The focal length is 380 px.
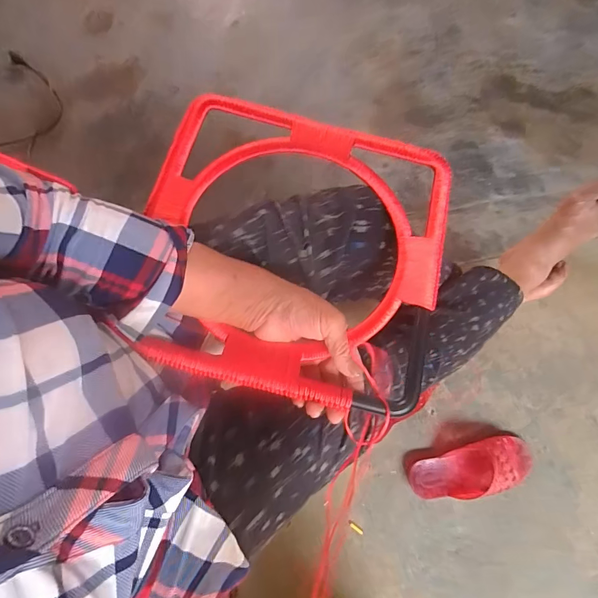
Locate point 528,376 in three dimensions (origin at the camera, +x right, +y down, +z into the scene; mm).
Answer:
(465, 157, 762)

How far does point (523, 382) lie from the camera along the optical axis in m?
0.762

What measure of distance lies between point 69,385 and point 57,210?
0.488 ft

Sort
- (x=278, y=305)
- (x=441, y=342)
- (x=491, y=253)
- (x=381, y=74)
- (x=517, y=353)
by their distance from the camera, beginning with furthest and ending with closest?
(x=381, y=74) → (x=491, y=253) → (x=517, y=353) → (x=441, y=342) → (x=278, y=305)

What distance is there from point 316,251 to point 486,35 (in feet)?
3.616

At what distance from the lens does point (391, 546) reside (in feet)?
2.191

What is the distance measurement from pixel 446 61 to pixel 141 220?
43.49 inches

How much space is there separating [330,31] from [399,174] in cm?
50.7

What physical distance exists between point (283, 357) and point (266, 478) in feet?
0.382

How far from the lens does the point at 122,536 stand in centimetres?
23.7

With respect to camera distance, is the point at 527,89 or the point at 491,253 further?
the point at 527,89

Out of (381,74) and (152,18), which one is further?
(152,18)

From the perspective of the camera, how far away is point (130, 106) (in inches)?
40.21

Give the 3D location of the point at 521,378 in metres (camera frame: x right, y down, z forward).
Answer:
(0.453, 0.161, 0.764)

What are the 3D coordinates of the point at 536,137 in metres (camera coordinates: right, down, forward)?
(0.626, -0.424, 0.991)

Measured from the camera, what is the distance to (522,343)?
2.542ft

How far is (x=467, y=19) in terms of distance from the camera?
1106 millimetres

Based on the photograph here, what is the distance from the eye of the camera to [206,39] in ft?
3.586

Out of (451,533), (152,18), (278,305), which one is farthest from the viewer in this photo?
(152,18)

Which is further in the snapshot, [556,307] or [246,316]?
[556,307]

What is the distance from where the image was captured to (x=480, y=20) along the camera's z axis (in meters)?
1.109

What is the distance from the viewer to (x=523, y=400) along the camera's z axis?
75.3 cm

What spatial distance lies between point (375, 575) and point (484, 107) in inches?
44.35
